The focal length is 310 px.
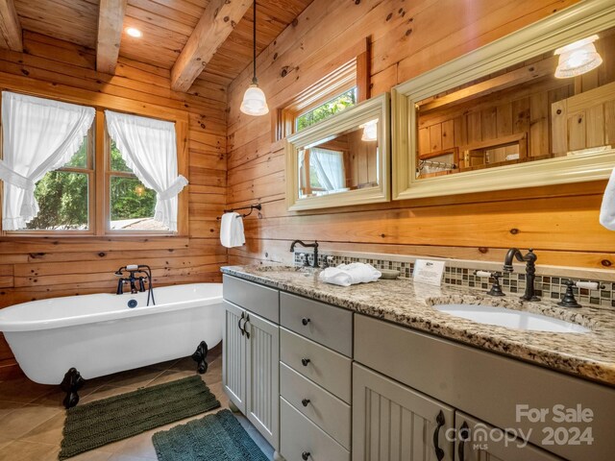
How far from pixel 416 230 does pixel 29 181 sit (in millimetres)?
3064

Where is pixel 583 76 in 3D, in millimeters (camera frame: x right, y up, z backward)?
(922, 515, -1031)

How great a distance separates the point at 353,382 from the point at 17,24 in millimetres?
3488

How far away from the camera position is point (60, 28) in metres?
2.60

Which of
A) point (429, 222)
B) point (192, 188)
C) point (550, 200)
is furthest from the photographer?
point (192, 188)

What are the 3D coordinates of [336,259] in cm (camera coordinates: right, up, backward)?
(19, -19, -201)

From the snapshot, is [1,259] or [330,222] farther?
[1,259]

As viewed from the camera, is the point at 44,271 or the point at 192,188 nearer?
the point at 44,271

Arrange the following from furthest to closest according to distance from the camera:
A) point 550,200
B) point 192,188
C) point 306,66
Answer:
1. point 192,188
2. point 306,66
3. point 550,200

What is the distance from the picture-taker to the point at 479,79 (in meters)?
1.29

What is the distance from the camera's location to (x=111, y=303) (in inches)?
111

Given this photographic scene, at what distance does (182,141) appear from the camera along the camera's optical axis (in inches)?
130

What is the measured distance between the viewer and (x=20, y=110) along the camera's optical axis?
102 inches

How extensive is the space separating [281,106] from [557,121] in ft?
6.59

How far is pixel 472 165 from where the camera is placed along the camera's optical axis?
132 centimetres

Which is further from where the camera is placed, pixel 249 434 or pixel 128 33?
pixel 128 33

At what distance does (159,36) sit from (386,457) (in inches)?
132

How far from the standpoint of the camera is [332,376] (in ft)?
3.83

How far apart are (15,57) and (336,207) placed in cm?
301

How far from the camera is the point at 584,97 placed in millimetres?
1025

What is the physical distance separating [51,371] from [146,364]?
1.87 feet

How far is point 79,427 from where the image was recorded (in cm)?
187

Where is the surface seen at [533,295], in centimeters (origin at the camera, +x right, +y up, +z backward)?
(81, -23, -110)
